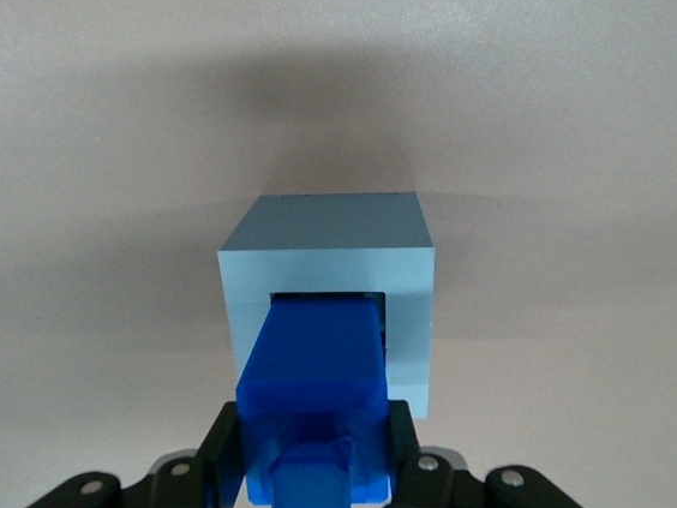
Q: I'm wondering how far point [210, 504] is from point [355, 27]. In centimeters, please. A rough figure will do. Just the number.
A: 21
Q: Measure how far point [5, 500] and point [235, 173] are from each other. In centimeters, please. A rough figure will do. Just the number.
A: 35
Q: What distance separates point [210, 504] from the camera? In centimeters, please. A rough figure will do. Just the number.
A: 11
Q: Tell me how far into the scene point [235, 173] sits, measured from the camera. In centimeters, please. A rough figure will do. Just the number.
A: 26
